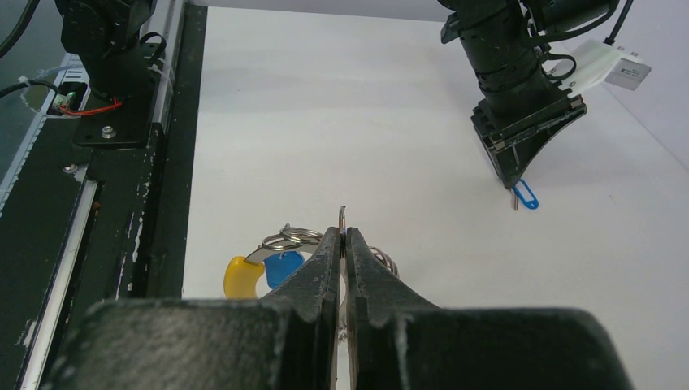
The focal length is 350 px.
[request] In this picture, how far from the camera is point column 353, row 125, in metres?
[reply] 0.467 metres
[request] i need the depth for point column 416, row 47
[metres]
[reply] 0.621 metres
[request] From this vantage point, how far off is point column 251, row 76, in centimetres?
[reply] 49.6 centimetres
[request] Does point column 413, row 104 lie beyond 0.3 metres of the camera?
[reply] yes
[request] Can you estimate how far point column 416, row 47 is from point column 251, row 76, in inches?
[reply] 11.9 inches
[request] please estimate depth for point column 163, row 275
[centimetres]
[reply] 31.3 centimetres
